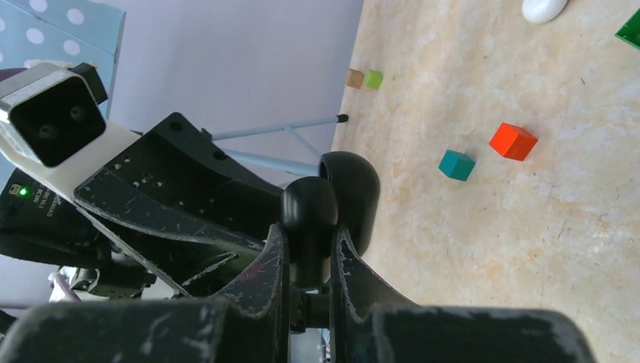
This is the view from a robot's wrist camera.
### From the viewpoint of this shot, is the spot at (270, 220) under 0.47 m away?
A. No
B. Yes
B. Yes

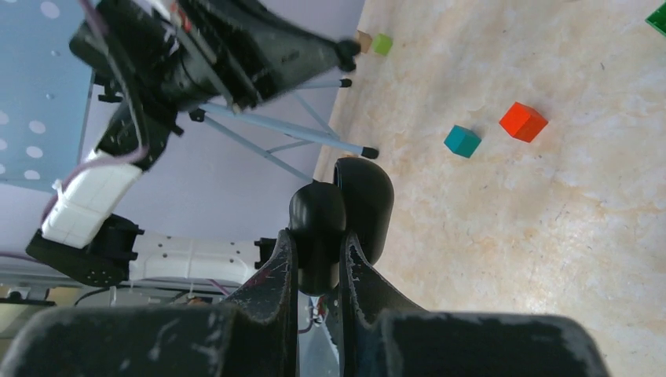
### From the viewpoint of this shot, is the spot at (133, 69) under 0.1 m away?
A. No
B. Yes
A. No

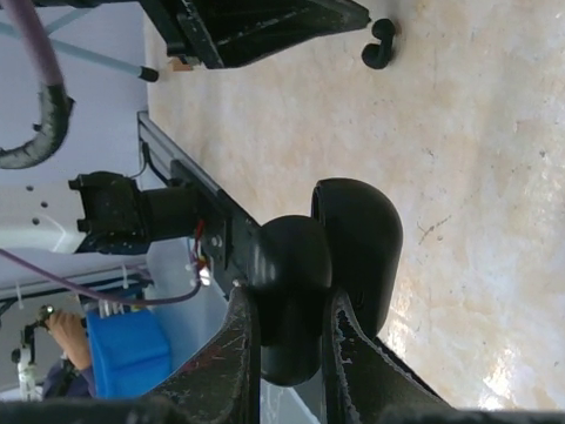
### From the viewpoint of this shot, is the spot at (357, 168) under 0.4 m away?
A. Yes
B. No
A. Yes

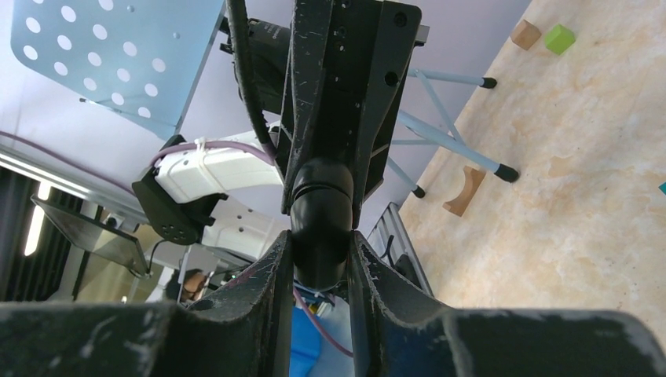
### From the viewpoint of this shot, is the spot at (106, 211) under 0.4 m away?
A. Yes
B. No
B. No

